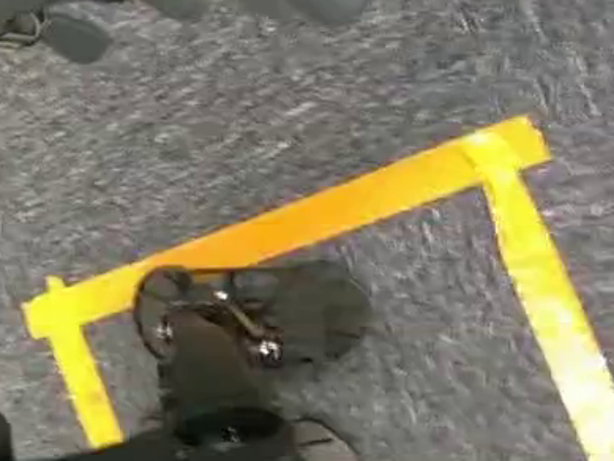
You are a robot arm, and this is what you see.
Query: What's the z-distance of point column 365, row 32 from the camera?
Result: ~19.6 in.
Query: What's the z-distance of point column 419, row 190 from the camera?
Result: ~19.8 in.
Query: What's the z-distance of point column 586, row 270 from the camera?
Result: ~19.5 in.
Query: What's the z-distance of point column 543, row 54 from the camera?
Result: ~19.2 in.
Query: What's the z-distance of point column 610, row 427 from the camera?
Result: ~19.8 in.
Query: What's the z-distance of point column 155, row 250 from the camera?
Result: ~20.8 in.
